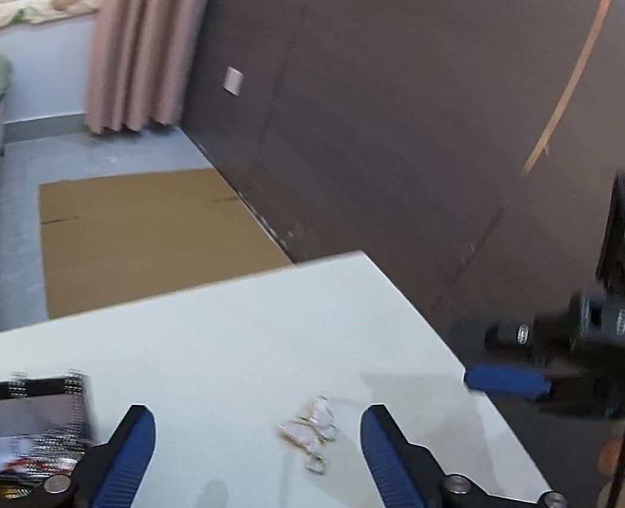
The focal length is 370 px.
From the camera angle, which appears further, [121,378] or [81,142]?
[81,142]

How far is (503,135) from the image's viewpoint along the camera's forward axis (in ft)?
1.922

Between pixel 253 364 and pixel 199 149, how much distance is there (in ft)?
4.674

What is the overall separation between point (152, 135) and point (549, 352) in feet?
5.613

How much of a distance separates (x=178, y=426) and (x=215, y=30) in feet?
4.988

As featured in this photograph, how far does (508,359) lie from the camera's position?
15.2 centimetres

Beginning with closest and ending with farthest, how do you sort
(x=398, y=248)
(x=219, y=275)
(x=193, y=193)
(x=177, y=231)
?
(x=398, y=248)
(x=219, y=275)
(x=177, y=231)
(x=193, y=193)

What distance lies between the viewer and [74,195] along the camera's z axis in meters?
1.013

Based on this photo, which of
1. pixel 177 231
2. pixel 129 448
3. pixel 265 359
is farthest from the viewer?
pixel 177 231

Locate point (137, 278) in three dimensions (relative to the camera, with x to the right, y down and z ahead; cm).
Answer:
(-43.4, 5.3, 84.4)

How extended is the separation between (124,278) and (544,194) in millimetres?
933

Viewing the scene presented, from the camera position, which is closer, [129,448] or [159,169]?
[129,448]

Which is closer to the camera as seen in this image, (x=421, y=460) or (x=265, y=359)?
(x=421, y=460)

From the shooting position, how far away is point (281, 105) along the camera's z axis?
105.1 centimetres

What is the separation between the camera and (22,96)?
108.3 centimetres

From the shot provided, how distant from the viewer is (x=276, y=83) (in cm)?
105.1

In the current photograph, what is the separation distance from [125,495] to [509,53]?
767 millimetres

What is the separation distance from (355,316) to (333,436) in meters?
0.122

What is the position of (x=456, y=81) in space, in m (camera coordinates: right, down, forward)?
(0.294, -0.349, 0.636)

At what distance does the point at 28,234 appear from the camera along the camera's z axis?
32.08 inches

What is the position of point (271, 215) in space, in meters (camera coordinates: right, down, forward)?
(-0.128, -0.123, 1.159)

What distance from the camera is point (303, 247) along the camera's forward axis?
41.53 inches

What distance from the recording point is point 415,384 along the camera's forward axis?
0.288 meters
